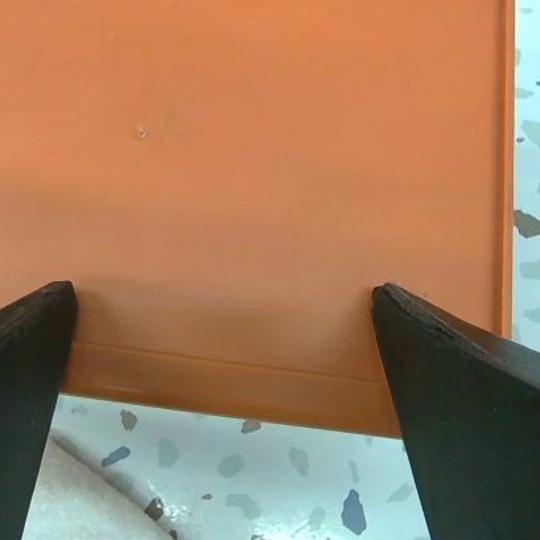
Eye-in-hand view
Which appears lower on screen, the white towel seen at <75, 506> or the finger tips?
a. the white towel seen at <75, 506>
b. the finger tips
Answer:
a.
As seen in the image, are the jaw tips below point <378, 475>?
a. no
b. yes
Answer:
a.
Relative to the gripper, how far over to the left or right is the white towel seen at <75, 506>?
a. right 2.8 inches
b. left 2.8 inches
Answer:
b.
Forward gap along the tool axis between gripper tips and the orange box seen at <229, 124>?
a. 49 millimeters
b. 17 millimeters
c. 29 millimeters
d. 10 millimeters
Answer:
a.
